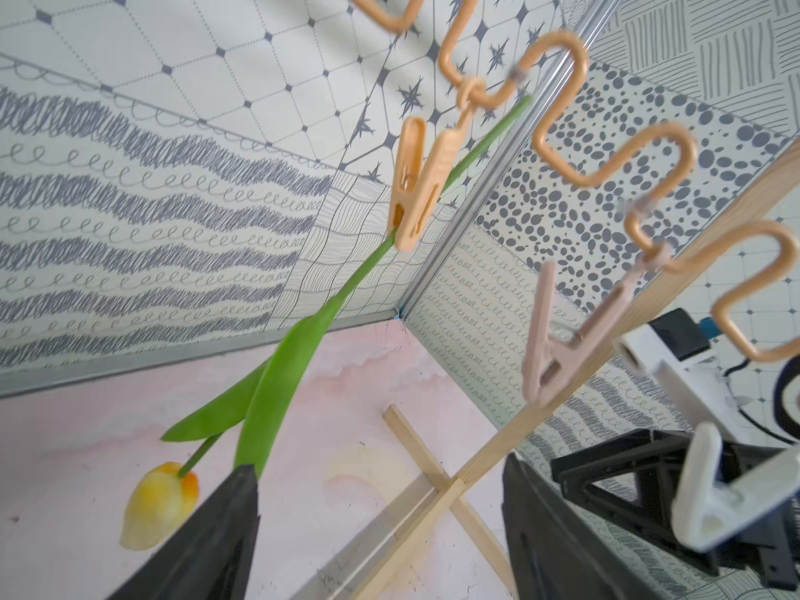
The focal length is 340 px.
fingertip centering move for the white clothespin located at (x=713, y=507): right 18.6 centimetres, down 9.8 centimetres
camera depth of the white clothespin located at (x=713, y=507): 18.8 centimetres
